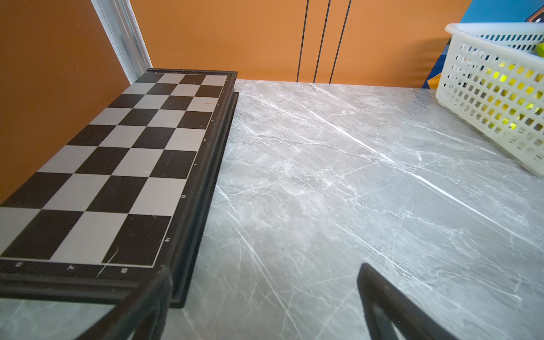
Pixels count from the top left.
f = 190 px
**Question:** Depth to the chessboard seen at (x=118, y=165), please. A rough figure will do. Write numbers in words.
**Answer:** Eighteen centimetres

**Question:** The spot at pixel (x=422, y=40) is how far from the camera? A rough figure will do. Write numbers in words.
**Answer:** Thirty-seven centimetres

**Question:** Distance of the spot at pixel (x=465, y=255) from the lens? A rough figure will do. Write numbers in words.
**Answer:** Seventeen centimetres

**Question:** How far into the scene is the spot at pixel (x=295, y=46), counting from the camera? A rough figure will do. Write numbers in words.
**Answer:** Thirty-eight centimetres

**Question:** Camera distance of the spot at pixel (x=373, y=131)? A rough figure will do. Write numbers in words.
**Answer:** Twenty-nine centimetres

